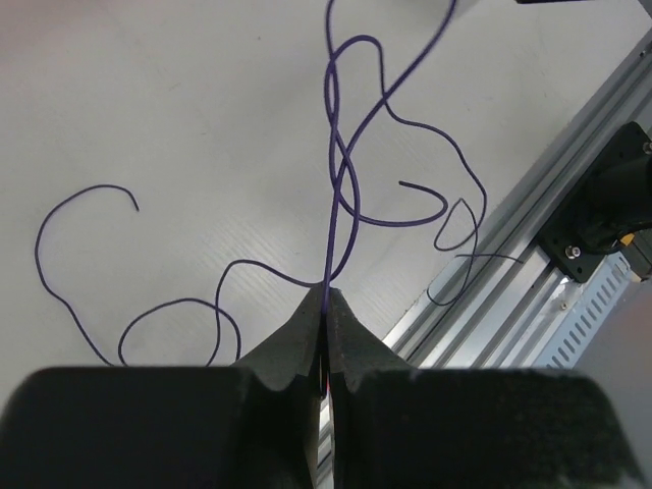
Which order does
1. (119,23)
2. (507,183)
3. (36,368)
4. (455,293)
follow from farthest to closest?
1. (507,183)
2. (455,293)
3. (119,23)
4. (36,368)

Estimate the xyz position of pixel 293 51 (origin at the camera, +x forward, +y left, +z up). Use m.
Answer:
(0.344, 0.019, 0.176)

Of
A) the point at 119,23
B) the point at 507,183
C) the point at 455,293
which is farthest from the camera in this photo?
the point at 507,183

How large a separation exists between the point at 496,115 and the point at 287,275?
0.269 metres

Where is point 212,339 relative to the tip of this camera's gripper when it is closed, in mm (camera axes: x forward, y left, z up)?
(158, 78, -49)

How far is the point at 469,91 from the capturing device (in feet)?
1.277

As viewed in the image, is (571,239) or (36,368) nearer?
(36,368)

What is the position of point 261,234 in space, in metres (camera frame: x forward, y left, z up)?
(0.324, 0.045, 0.015)

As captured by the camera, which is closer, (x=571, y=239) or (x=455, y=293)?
(x=455, y=293)

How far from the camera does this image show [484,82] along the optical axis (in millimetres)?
395

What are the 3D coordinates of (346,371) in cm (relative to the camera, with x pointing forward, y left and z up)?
(7.3, -0.6, -2.1)

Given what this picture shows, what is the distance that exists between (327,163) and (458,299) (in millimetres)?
173

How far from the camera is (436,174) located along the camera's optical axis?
0.372 metres

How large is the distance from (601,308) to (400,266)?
0.793 feet

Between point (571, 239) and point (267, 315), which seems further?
point (571, 239)

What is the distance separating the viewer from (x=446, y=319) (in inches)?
14.22

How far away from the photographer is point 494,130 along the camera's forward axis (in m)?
0.394

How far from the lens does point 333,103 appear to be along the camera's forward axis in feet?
1.148

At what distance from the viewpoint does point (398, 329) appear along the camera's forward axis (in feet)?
1.139

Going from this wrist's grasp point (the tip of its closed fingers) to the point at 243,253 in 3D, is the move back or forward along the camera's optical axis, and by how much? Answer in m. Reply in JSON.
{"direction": "forward", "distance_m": 0.170}

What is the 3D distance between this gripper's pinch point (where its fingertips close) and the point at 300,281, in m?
0.179

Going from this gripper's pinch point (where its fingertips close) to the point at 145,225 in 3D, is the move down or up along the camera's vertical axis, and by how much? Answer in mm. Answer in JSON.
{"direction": "up", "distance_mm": 38}

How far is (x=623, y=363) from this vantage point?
416 millimetres

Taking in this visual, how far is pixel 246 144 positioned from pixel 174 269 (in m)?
0.116

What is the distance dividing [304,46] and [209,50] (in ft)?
0.267

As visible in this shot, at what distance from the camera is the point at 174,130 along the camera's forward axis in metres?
0.313

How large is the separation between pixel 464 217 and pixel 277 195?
179 millimetres
